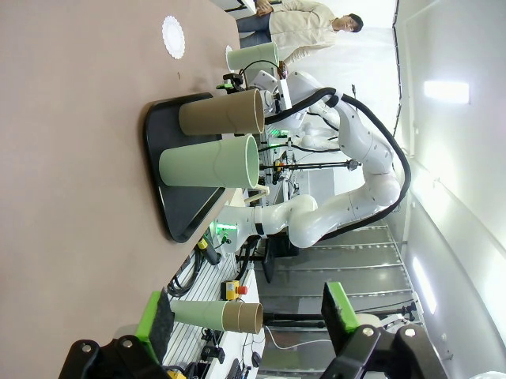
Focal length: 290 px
Where is the mint cup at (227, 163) located with respect to the camera? Answer as x, y, z in centimetres, with axes x right, y down, z forward.
(-3.1, -4.6, 41.7)

